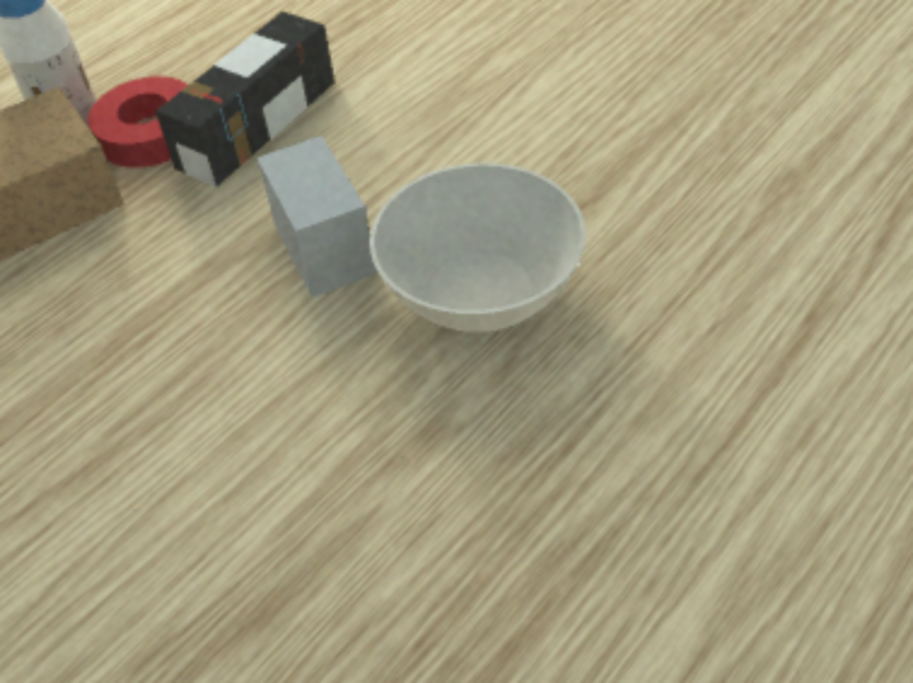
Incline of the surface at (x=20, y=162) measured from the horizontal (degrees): 1
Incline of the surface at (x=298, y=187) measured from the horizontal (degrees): 0
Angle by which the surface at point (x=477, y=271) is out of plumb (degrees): 90
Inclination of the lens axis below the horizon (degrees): 50
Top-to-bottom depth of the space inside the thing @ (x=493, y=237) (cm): 4
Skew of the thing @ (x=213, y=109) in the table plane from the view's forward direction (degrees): 37
